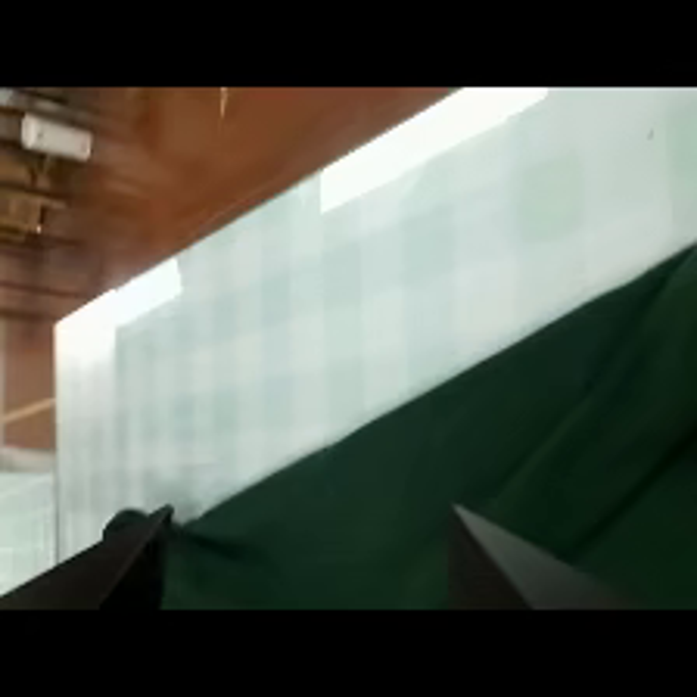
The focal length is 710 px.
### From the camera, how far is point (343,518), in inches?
about 17.2in

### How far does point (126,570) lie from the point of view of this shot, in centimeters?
about 15.7cm

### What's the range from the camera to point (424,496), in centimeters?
about 38.8cm

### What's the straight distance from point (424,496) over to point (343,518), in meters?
about 0.067m

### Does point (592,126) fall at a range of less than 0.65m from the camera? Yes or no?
yes

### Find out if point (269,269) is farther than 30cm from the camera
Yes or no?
yes

